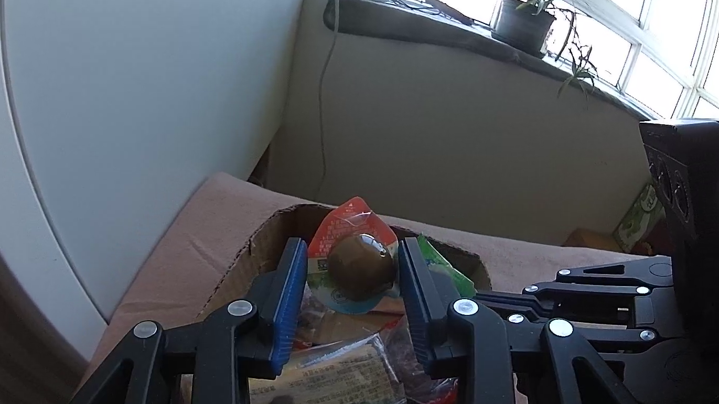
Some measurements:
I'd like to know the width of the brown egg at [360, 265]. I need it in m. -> ~0.022 meters
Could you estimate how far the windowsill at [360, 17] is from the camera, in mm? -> ~614 millimeters
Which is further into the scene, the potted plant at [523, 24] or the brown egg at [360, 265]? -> the potted plant
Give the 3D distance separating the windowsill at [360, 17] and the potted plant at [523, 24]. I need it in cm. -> ~37.9 centimeters
